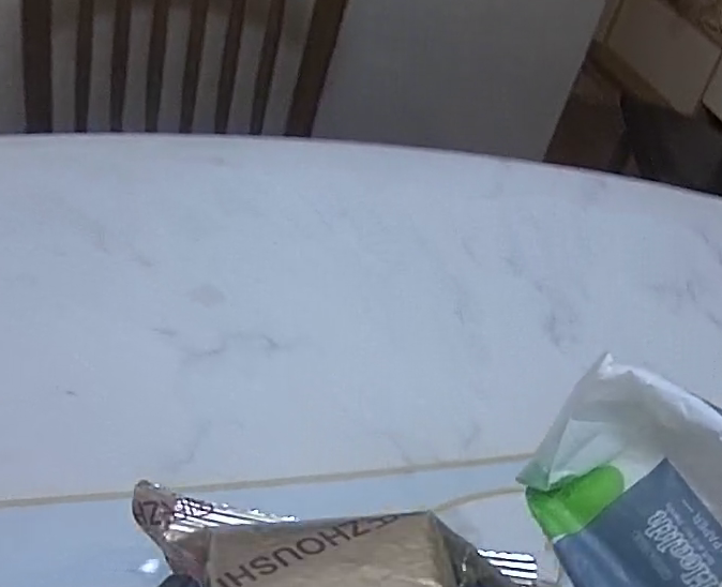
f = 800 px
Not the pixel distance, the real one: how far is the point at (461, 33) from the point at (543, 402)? It's about 98.2 centimeters.
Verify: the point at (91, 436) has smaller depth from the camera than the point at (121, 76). Yes
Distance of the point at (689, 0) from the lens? I'd say 256.4 centimeters.
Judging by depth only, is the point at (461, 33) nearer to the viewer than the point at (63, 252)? No
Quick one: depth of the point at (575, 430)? 21.0 centimeters, roughly.
